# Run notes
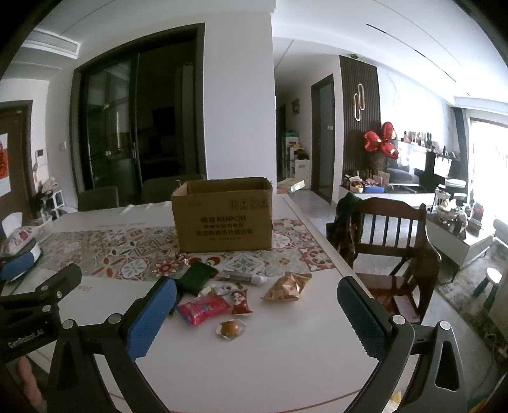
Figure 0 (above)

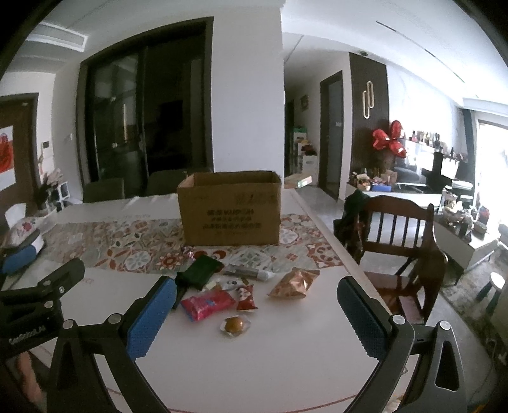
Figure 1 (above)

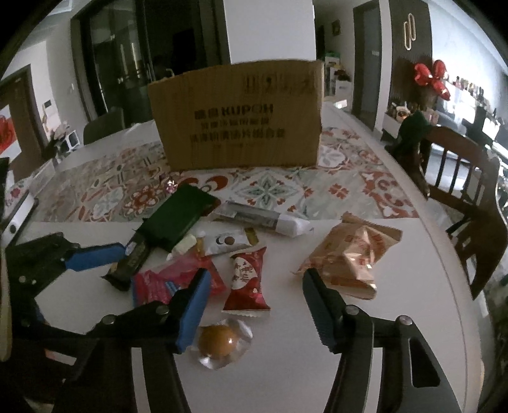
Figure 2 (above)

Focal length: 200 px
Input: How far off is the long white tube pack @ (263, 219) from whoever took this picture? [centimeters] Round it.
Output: Roughly 19 centimetres
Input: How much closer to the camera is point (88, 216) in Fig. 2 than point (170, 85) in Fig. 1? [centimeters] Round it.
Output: 114 centimetres
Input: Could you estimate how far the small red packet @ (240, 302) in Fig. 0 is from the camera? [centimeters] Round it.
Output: Roughly 29 centimetres
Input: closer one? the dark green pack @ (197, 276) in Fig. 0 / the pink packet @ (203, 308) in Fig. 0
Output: The pink packet
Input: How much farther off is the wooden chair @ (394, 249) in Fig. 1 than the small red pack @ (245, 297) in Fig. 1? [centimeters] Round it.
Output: Roughly 31 centimetres
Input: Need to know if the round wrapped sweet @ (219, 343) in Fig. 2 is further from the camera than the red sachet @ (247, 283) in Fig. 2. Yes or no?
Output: No
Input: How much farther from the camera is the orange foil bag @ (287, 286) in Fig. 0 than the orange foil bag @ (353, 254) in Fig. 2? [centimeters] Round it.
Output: 18 centimetres
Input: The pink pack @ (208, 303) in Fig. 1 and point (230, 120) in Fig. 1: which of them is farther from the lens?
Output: Point (230, 120) in Fig. 1
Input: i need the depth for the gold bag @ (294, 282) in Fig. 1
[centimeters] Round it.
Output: Roughly 30 centimetres
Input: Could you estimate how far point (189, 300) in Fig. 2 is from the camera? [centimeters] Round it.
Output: Roughly 8 centimetres
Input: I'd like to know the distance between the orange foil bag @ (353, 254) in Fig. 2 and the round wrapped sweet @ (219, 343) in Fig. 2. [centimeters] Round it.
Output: Roughly 11 centimetres
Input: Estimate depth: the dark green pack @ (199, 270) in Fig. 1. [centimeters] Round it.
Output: Roughly 36 centimetres
